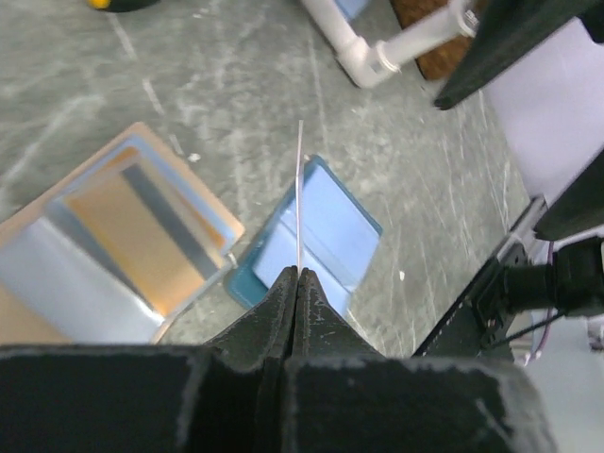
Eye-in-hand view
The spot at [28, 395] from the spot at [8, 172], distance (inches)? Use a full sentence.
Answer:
distance from the spot at [28, 395] to the spot at [8, 172] is roughly 9.5 inches
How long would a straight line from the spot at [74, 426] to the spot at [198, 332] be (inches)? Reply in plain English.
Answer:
Straight-line distance, the spot at [74, 426] to the spot at [198, 332]: 10.0 inches.
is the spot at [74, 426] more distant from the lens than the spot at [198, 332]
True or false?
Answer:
False.
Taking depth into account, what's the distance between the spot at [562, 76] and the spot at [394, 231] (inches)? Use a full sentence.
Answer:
The estimated distance from the spot at [394, 231] to the spot at [562, 76] is 18.8 inches.
